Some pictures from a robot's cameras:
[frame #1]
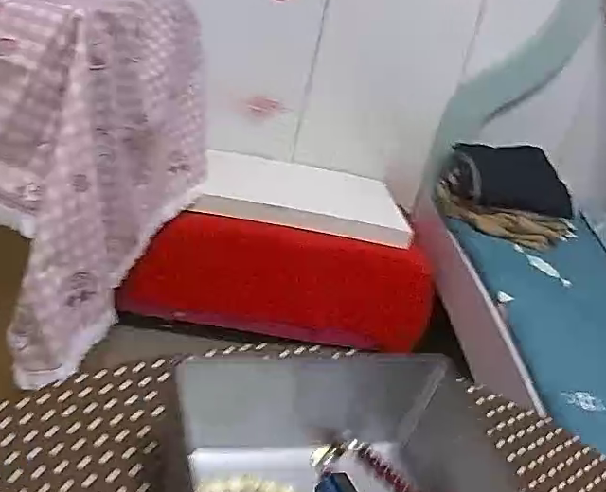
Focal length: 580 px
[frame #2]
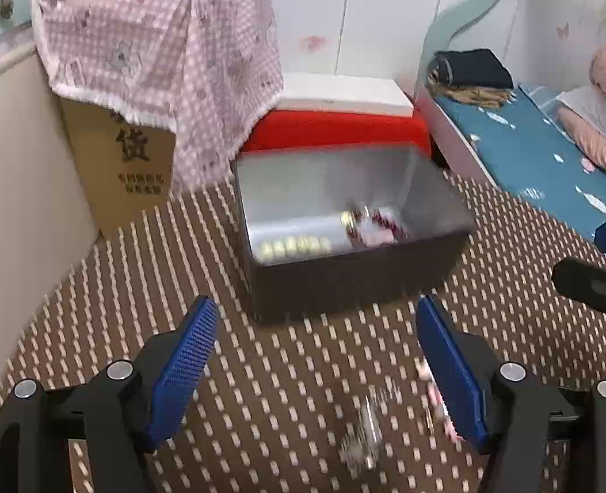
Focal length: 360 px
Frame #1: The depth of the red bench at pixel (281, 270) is 1356mm.
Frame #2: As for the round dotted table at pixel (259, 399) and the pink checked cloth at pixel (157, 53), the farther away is the pink checked cloth.
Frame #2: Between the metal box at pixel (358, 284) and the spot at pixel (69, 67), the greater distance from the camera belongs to the spot at pixel (69, 67).
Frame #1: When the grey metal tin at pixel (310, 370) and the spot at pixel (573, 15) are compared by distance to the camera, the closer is the grey metal tin at pixel (310, 370).
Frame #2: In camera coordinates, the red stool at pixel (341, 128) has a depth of 1252mm.
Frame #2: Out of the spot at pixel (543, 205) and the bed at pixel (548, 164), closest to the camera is the spot at pixel (543, 205).
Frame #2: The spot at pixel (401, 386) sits 200mm from the camera.
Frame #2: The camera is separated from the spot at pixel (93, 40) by 623mm.
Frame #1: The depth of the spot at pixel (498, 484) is 236mm.
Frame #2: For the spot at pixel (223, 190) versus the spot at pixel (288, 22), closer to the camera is the spot at pixel (223, 190).
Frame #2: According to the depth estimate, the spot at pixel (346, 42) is 1325mm from the camera.
